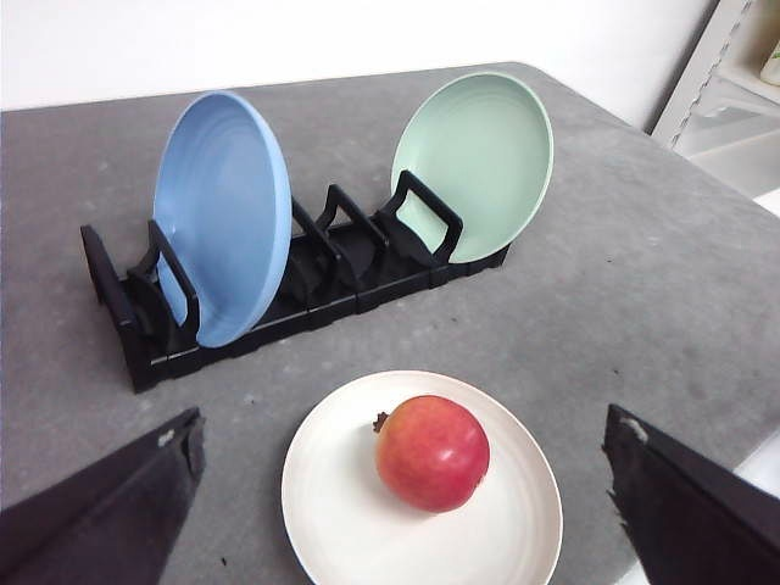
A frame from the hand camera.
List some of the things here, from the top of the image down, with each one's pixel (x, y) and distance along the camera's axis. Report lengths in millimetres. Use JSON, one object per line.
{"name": "light green plate", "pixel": [483, 143], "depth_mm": 609}
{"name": "blue plate", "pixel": [222, 200], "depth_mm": 473}
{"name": "black dish rack", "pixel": [345, 261], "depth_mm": 564}
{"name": "red pomegranate", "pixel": [430, 451], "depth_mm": 376}
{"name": "white plate", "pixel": [343, 525], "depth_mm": 391}

